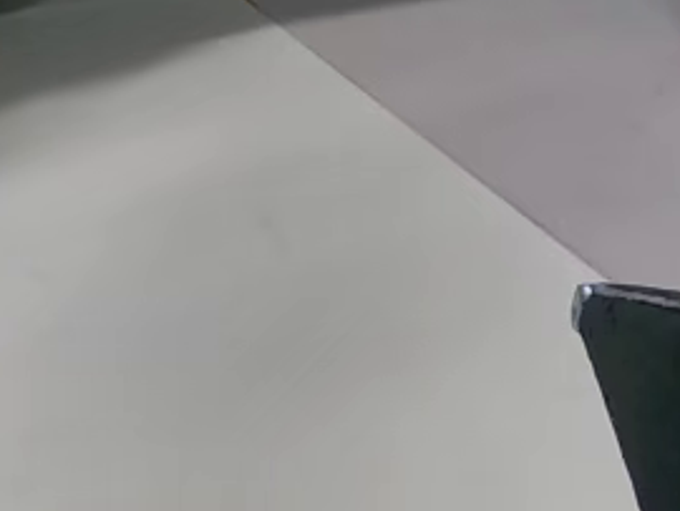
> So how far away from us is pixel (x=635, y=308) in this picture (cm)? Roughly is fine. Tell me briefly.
Around 10cm.
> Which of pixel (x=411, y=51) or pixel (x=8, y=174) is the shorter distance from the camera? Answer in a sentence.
Pixel (x=8, y=174) is nearer.
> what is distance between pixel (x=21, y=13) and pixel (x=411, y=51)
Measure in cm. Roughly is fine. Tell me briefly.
20cm or so.
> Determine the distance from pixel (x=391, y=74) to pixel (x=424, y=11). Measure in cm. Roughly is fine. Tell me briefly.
Just about 6cm.
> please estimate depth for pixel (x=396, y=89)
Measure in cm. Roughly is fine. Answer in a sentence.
I'd say 45cm.
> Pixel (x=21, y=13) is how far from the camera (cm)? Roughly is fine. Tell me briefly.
49cm, roughly.
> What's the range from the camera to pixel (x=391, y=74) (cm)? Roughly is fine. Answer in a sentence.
I'd estimate 45cm.
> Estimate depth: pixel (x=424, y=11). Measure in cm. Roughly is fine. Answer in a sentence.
The camera is 49cm from pixel (x=424, y=11).
